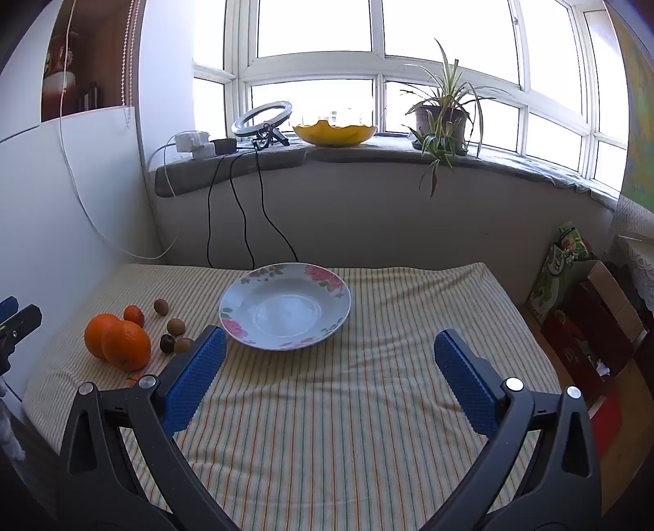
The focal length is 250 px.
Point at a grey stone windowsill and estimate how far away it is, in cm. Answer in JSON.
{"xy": [189, 176], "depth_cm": 53.1}
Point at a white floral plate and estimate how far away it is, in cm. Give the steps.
Position in the image: (282, 306)
Endpoints: (219, 316), (350, 296)
Span in pixels = sqrt((350 - 219)**2 + (316 - 296)**2) = 133 px
Physical span ~ 17.8 cm
Depth = focal length * physical span / span in pixels = 250 * 17.8 / 133 = 33.5 cm
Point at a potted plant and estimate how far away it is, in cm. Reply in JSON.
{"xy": [441, 117], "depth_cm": 40.9}
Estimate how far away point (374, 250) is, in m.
0.610
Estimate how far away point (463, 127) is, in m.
0.428
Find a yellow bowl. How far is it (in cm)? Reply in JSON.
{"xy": [323, 135], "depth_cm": 48.3}
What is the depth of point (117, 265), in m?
0.462
